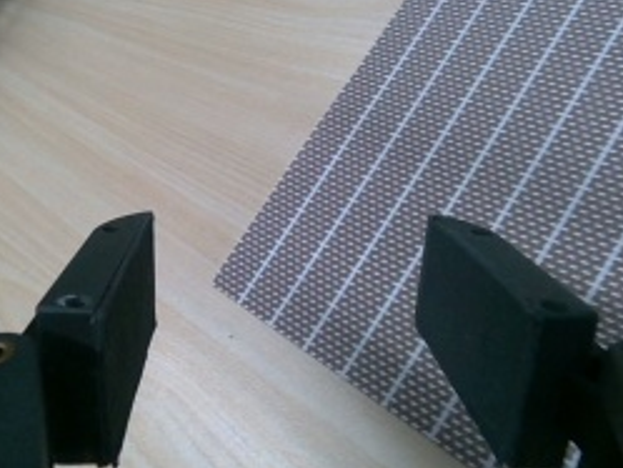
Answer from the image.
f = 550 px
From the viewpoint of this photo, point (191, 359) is 16 centimetres away.
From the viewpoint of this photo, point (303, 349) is 15 centimetres away.
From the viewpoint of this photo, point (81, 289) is 7 centimetres away.
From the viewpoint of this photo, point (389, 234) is 16 centimetres away.
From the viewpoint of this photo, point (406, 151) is 16 centimetres away.
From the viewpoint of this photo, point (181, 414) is 16 centimetres away.
